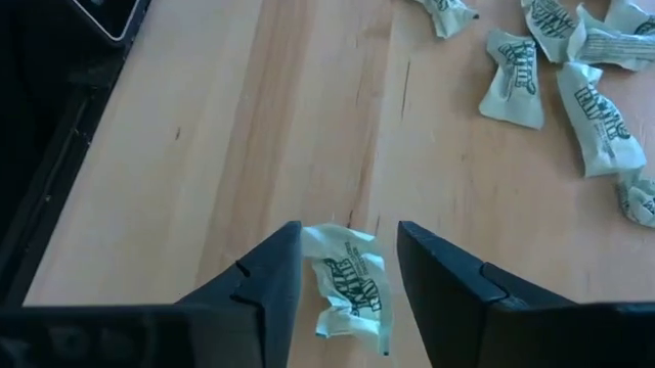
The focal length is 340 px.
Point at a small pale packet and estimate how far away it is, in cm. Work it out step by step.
Pixel: (612, 152)
Edge pixels: (584, 64), (617, 172)
Size in the image = sqrt((617 - 584)**2 + (172 - 64)**2) = 113 px
Actual size ~ 5.3 cm
Distance = focal length * actual size / size in the image = 340 * 5.3 / 113 = 15.9 cm
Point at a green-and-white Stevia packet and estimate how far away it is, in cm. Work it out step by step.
Pixel: (636, 188)
Edge pixels: (636, 170), (636, 222)
Size in the image = 222 - 170 = 52 px
Actual size ~ 2.4 cm
Distance = focal length * actual size / size in the image = 340 * 2.4 / 52 = 15.7 cm
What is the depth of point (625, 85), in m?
0.171
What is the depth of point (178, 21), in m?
0.188
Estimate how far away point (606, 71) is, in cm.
17.4
